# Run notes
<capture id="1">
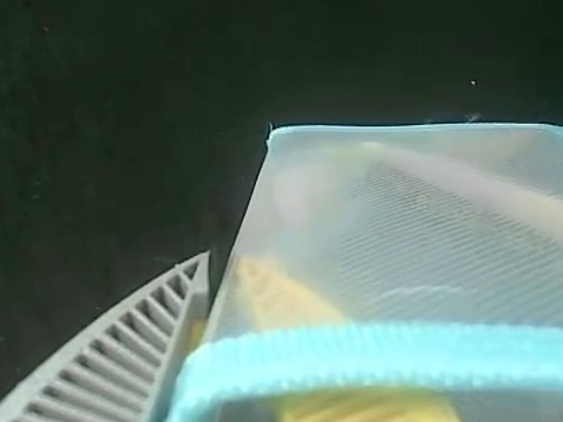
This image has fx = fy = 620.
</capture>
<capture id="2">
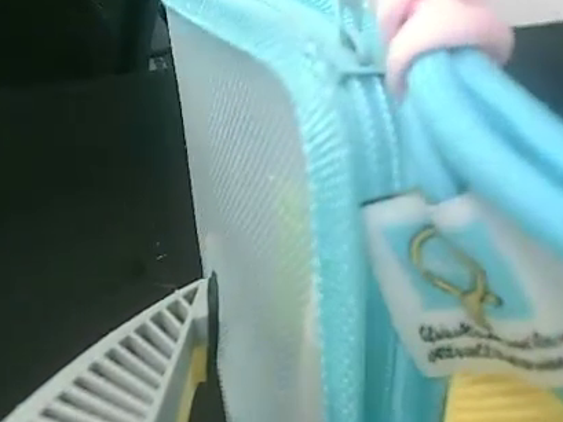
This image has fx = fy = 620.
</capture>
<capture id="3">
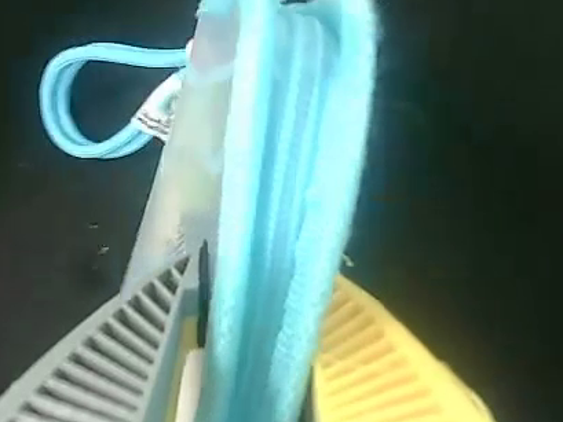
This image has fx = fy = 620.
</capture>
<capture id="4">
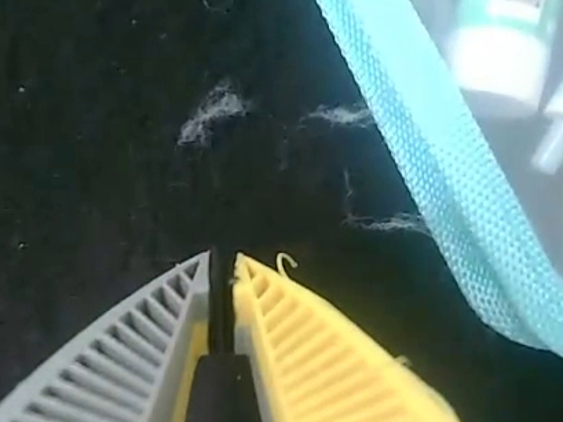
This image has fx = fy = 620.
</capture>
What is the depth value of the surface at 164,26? 136 mm
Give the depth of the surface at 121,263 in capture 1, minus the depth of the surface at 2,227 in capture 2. -111 mm
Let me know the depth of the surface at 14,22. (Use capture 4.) 131 mm
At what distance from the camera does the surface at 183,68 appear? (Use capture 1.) 222 mm
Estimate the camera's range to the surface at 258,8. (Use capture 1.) 219 mm
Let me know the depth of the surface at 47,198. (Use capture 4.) 133 mm
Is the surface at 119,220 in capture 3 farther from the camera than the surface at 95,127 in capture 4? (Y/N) Y
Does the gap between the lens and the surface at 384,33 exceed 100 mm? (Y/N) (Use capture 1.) Y
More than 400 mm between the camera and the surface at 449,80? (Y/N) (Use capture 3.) N
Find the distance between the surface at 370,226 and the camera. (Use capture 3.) 245 mm
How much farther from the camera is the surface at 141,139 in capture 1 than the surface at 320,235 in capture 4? 84 mm
